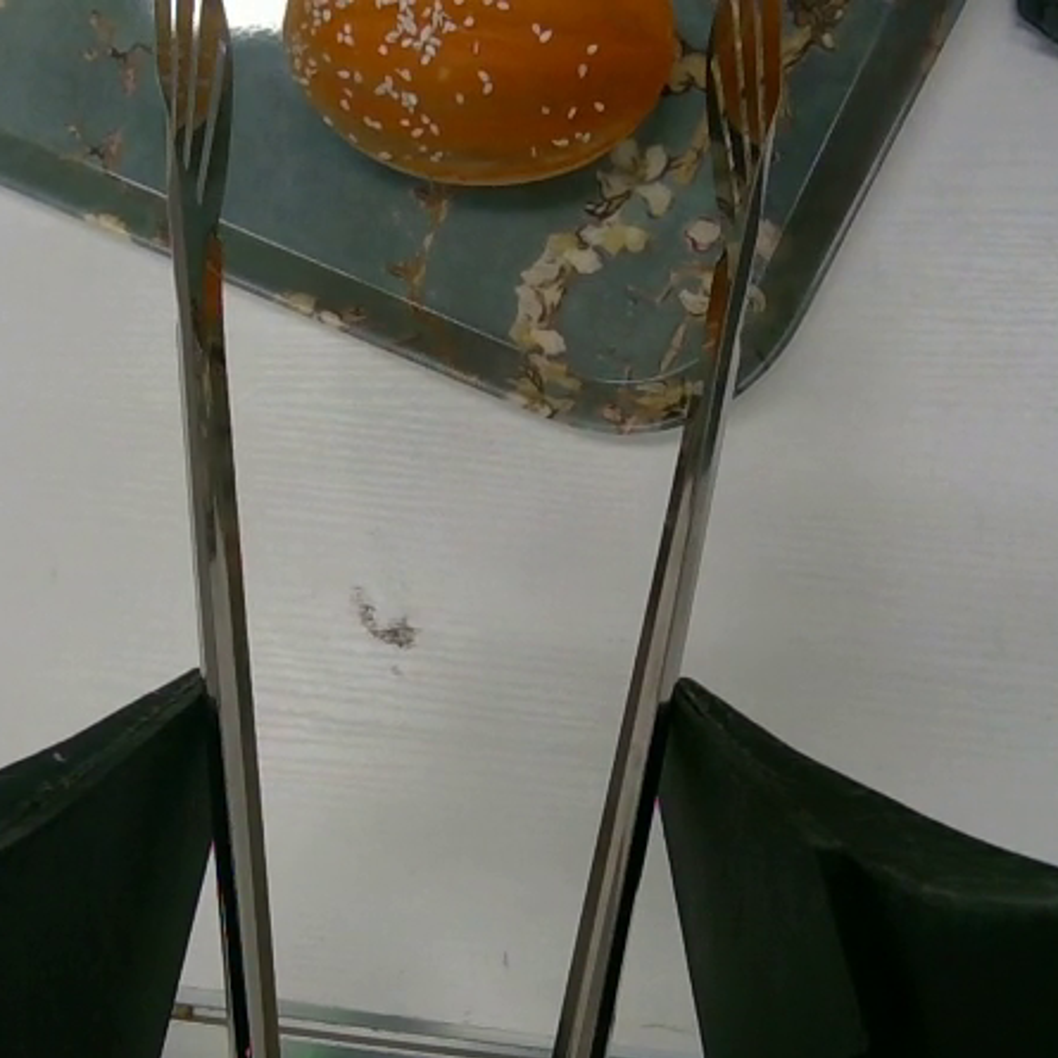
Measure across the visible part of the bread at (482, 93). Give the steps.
Real size ≈ 7.7 cm
Endpoints: (307, 93), (662, 93)
Size in pixels = 662 - 307 = 355 px
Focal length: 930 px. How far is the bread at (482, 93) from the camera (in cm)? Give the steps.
Distance from the camera = focal length * real size / size in pixels = 930 * 7.7 / 355 = 20.2 cm
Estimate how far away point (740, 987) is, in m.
0.100
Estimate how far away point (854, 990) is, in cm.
7.0
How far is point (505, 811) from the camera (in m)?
0.285
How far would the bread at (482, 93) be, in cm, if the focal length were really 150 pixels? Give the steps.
Distance from the camera = focal length * real size / size in pixels = 150 * 7.7 / 355 = 3.3 cm
